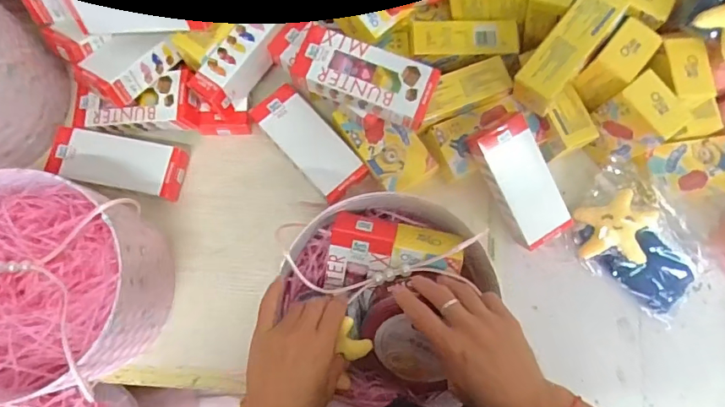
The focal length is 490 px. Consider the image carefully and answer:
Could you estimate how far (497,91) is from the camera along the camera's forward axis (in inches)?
23.71

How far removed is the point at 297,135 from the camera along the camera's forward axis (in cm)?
61.3

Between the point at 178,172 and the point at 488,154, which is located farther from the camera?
the point at 178,172

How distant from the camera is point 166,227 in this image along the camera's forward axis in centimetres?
62.0

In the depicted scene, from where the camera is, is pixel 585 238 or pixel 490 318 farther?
pixel 585 238

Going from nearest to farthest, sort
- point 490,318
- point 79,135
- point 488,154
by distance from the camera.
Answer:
1. point 490,318
2. point 488,154
3. point 79,135

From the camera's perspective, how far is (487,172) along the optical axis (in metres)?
0.573

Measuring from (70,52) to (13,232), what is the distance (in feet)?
0.706

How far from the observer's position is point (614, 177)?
610mm

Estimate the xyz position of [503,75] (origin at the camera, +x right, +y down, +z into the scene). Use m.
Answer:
(0.174, -0.159, 0.601)

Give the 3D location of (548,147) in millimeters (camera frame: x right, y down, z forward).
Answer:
(233, -70, 607)

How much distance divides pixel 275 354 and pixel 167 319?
247mm

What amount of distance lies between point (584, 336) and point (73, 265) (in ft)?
1.991

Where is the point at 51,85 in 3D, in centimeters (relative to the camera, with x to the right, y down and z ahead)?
(-40.0, -15.2, 62.4)

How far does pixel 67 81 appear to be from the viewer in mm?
649

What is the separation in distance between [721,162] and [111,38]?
771 mm

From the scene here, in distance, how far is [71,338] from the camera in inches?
19.64

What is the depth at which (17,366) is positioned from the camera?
494 millimetres

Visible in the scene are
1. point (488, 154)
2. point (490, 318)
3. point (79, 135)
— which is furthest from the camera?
point (79, 135)

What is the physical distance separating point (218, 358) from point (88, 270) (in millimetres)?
180

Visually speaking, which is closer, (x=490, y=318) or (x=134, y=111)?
(x=490, y=318)

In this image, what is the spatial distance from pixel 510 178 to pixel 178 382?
1.530ft

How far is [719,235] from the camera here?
0.598 metres
